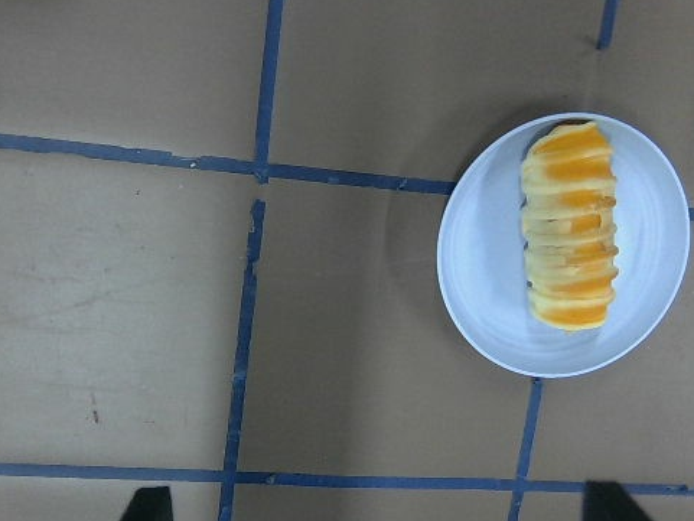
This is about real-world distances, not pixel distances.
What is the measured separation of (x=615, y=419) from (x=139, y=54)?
474 mm

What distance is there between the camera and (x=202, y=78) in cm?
45.7

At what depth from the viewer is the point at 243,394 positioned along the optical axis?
506mm

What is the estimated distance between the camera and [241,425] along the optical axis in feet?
1.68

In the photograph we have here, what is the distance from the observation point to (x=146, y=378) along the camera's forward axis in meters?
0.49

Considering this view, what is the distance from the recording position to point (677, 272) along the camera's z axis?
1.731ft

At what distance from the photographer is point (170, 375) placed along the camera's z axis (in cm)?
49.3

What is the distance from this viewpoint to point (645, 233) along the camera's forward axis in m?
0.53

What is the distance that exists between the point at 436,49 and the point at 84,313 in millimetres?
317

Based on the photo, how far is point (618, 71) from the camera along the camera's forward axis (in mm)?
513

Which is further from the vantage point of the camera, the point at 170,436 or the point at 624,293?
the point at 624,293

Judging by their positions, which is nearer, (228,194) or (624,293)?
(228,194)

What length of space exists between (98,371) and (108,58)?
222 mm

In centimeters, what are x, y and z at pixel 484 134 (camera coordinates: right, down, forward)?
(10.2, -9.4, 50.3)

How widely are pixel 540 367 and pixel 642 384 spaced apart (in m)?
0.11

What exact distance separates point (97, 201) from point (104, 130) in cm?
4.9

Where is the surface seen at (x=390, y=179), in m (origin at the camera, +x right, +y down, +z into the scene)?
(0.032, -0.060, 0.496)

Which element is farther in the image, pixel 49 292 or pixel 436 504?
pixel 436 504

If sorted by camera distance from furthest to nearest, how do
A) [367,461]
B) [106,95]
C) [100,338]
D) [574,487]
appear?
[574,487] → [367,461] → [100,338] → [106,95]

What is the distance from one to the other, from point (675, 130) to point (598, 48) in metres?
0.09

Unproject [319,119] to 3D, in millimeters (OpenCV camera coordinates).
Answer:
(-20, -101, 478)

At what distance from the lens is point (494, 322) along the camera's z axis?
0.53m

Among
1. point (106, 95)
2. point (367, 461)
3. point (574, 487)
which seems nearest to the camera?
point (106, 95)
